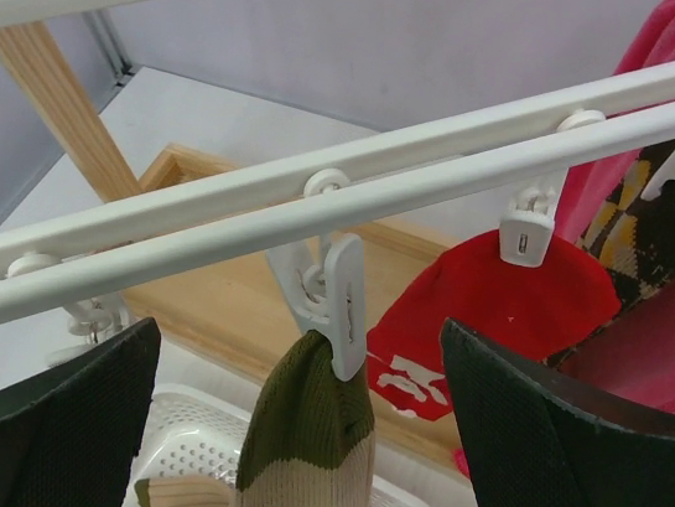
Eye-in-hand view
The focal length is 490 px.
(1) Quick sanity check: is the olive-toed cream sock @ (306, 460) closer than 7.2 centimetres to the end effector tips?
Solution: yes
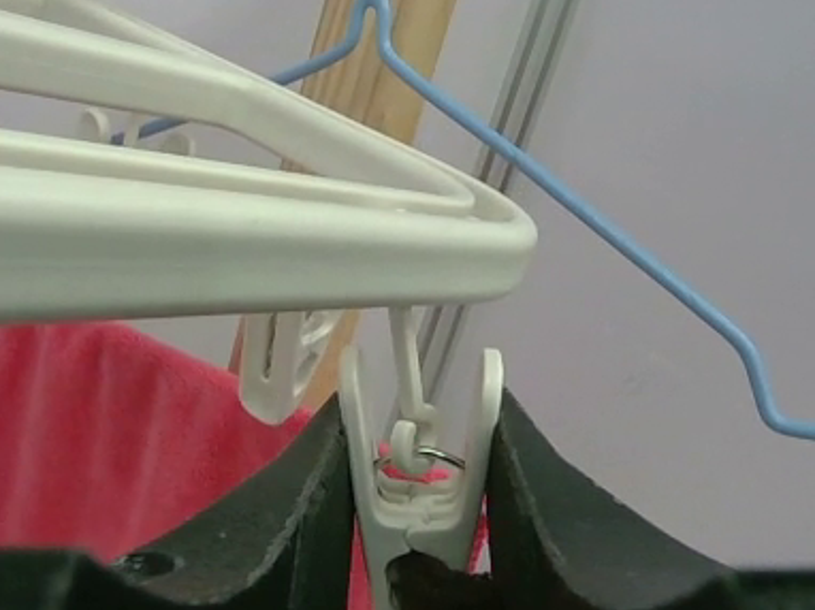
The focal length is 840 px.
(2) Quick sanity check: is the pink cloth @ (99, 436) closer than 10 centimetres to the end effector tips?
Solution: no
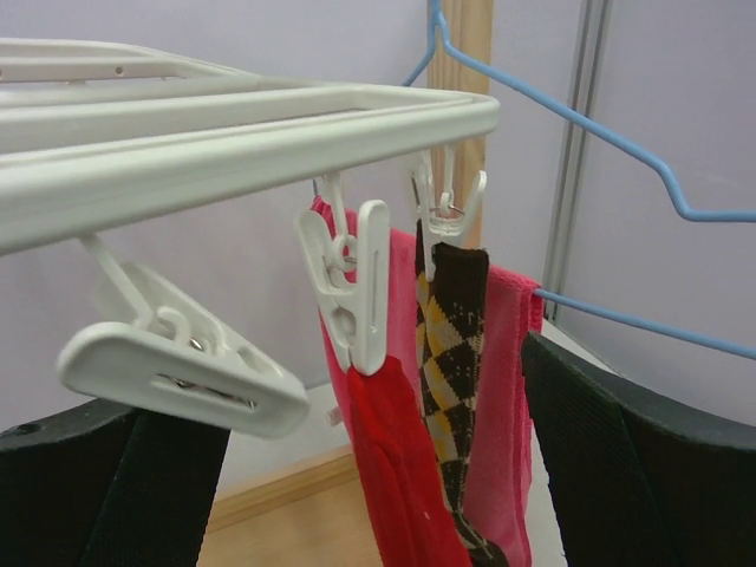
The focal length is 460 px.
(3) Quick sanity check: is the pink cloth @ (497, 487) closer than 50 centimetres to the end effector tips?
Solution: yes
